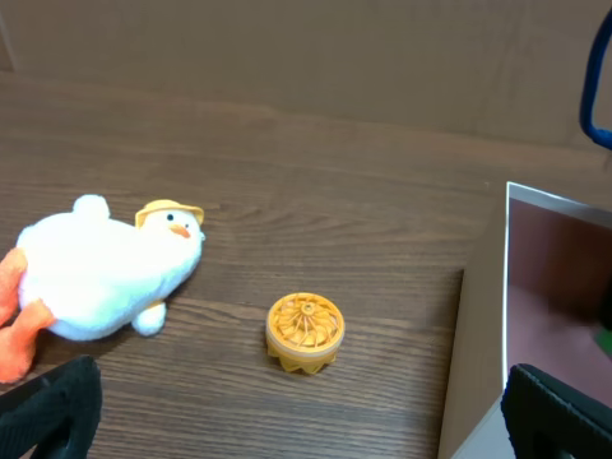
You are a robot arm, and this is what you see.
In terms of the image's left and right, which way does the small yellow round toy near 305,318 go to reach the duck near 89,273?
left
Given a maximum jaw aperture of 3 centimeters, is the small yellow round toy near 305,318 narrow enough to be grasped between the jaws? Reply YES or NO.
NO
